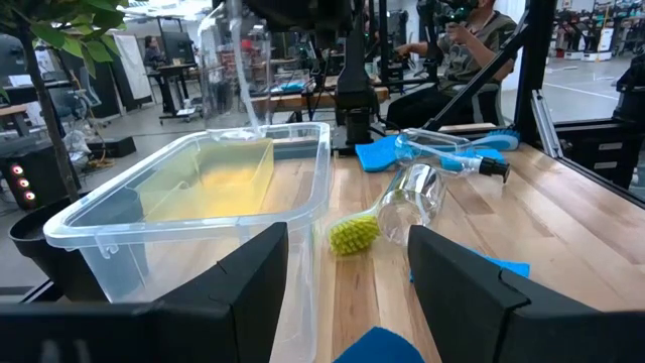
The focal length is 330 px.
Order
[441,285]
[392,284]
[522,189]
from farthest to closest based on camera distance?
[522,189], [392,284], [441,285]

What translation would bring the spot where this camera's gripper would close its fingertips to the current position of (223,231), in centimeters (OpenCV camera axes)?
(-6.7, 0.7, 7.5)

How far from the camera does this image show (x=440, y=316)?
0.276ft

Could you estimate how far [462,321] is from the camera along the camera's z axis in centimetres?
7.5

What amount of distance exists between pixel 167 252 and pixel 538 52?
0.788 m

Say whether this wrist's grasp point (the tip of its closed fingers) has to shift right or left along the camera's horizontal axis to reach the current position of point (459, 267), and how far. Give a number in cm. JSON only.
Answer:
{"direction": "right", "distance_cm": 2.1}

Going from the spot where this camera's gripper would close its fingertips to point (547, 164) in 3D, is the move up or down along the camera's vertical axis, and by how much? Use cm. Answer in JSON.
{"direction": "up", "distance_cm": 5.6}

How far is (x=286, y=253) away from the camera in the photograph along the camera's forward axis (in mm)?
98

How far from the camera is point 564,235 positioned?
1.290 feet

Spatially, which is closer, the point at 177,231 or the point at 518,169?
the point at 177,231

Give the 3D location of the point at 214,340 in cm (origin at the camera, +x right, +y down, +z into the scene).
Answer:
(-1.6, 2.3, 4.8)

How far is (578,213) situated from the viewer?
1.428 ft

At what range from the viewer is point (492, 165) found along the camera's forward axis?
55.0 centimetres

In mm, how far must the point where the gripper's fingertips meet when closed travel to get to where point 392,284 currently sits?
262

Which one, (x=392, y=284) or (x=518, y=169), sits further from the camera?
(x=518, y=169)

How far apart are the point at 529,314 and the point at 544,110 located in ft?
2.553

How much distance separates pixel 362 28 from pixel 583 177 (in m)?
0.480

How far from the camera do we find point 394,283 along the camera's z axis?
34.9cm

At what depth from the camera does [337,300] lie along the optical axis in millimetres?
335

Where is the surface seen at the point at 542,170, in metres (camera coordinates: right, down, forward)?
(0.386, -0.025, 0.574)

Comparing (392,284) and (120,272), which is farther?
(392,284)

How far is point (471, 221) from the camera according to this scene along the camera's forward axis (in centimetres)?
44.4

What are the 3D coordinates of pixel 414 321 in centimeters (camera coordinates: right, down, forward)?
(8.3, 12.6, 30.0)

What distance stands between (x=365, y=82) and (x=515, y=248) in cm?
43.0

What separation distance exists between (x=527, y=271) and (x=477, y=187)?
0.251 m

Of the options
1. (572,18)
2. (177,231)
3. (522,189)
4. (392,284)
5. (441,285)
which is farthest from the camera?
(572,18)

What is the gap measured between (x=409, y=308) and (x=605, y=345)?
0.294 m
